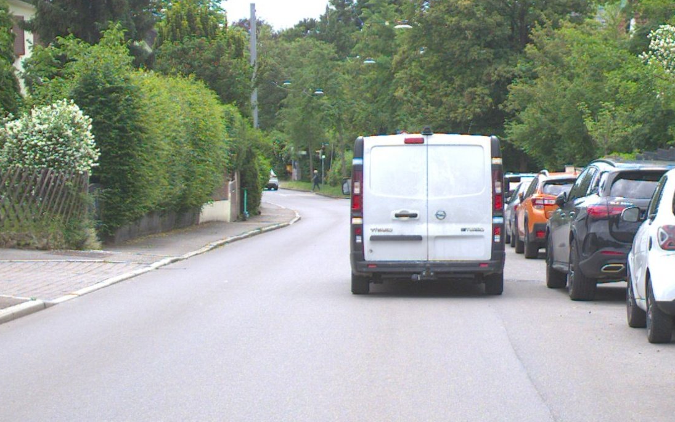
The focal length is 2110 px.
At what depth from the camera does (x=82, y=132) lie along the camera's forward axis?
3830 centimetres

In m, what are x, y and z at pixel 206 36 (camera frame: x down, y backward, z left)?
(-5.50, -66.93, 4.13)

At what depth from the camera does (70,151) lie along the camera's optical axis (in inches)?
1505

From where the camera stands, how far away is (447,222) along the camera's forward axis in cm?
2428

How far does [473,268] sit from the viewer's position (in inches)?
953

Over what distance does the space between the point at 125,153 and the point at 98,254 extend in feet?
25.9

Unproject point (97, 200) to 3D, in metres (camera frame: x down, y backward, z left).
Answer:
(-0.19, -38.70, 4.36)

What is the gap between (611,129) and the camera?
73.3 meters

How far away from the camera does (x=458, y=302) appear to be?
2326 cm

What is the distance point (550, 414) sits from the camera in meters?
12.7

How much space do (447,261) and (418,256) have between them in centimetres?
34

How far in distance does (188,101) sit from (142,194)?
214 inches

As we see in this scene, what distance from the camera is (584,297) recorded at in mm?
24411

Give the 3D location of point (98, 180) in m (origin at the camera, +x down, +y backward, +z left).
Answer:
(-0.56, -38.66, 4.33)

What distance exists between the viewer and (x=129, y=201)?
42483mm
